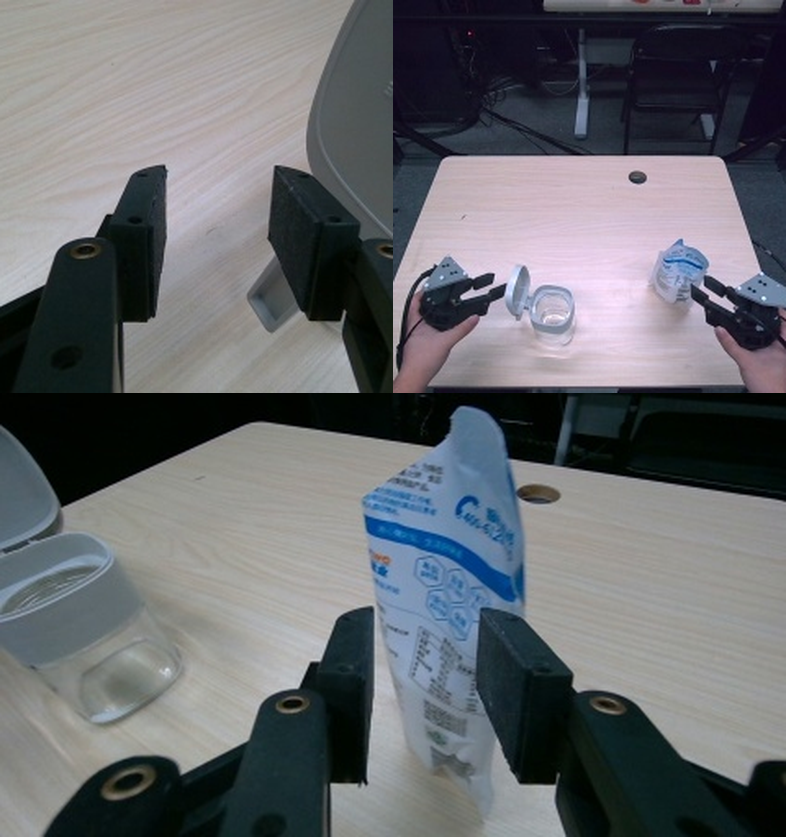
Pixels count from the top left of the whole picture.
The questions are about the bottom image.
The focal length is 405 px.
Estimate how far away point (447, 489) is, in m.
0.130
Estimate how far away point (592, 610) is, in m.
0.323
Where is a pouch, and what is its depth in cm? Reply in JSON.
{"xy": [445, 540], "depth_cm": 13.8}
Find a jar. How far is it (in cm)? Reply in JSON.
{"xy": [84, 634], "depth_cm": 23.0}
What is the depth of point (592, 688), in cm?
27.0
